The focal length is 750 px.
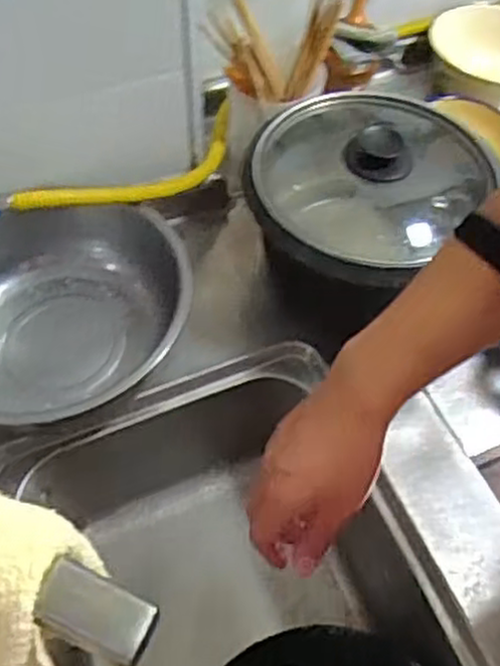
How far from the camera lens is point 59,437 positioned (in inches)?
30.29

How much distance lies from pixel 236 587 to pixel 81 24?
2.091ft

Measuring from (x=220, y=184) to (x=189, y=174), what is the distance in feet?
0.198

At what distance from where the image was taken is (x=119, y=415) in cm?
78.5

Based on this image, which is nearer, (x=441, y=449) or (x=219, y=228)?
(x=441, y=449)

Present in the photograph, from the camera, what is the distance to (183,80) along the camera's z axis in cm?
79.0

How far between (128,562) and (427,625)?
34.7 cm

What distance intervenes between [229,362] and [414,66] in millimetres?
551

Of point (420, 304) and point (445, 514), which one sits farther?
point (445, 514)

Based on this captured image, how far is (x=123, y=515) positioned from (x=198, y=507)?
0.086 m

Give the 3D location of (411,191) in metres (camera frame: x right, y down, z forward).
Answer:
(0.190, -0.166, 0.857)

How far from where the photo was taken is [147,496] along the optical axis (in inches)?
35.61

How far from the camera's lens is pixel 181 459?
2.912ft

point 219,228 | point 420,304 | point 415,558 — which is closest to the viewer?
point 420,304

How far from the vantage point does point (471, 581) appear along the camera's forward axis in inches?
27.88

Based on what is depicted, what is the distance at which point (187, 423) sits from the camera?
2.734ft

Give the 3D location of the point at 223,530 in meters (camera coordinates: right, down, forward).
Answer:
(-0.030, 0.225, 0.918)

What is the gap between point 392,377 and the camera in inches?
18.99

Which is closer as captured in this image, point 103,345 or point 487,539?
point 487,539

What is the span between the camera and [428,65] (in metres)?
1.049

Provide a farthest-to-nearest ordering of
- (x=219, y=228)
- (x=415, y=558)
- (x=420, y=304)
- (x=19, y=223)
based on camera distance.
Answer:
1. (x=219, y=228)
2. (x=19, y=223)
3. (x=415, y=558)
4. (x=420, y=304)

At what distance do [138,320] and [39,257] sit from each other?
0.131m

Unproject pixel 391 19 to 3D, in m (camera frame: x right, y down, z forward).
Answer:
(0.207, -0.457, 1.033)
